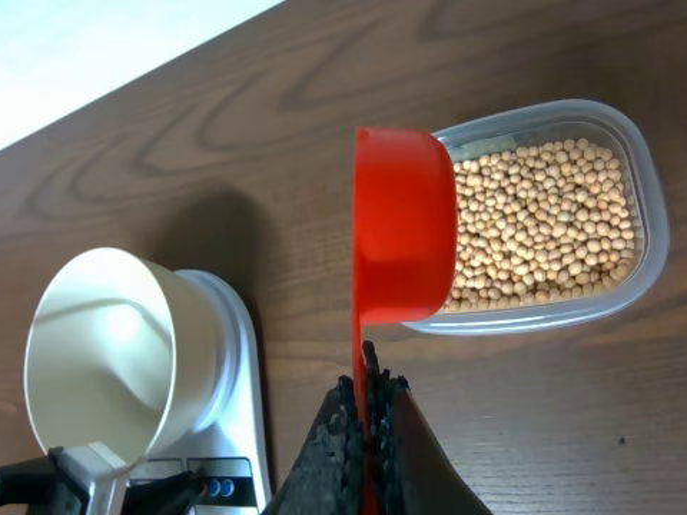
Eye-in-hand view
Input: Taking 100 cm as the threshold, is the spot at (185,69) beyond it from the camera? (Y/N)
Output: N
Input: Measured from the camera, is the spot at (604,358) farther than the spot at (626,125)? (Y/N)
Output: Y
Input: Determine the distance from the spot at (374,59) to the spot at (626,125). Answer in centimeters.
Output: 22.1 cm
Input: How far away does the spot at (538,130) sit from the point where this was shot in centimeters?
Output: 26.1 cm
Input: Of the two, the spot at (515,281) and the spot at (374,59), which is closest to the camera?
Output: The spot at (515,281)
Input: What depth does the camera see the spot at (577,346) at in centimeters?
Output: 29.1 cm
